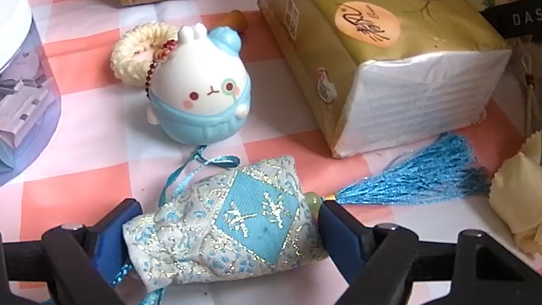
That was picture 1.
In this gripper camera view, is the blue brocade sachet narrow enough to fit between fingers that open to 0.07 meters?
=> yep
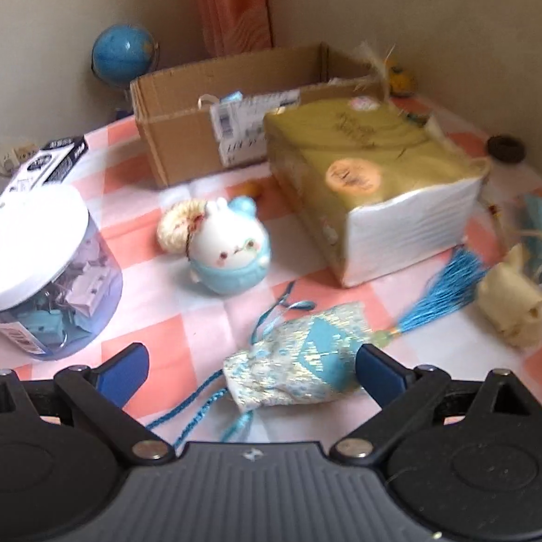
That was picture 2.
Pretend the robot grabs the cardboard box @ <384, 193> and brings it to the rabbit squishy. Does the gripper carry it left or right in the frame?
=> left
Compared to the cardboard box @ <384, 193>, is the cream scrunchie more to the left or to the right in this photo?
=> left
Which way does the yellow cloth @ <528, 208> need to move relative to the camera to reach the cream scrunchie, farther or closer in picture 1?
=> farther
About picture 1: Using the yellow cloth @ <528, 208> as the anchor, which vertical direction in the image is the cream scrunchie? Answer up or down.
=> up
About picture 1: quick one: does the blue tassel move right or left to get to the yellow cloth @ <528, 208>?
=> right
